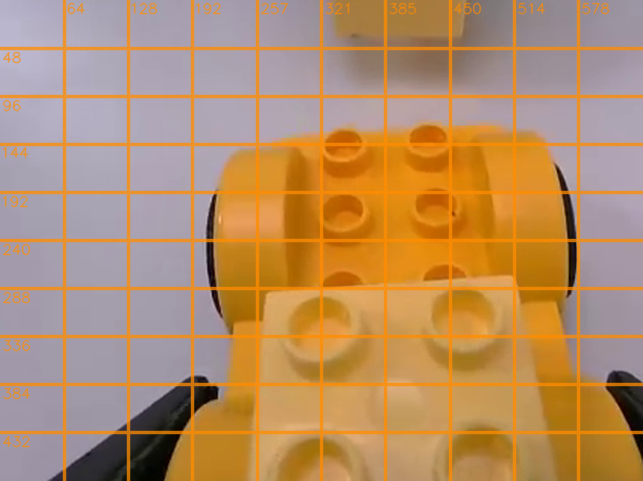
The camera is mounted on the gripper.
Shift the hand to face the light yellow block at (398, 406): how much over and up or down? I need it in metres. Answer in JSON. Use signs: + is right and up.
{"right_m": -0.002, "up_m": 0.022}

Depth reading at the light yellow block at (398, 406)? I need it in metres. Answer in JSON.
{"estimate_m": 0.066}

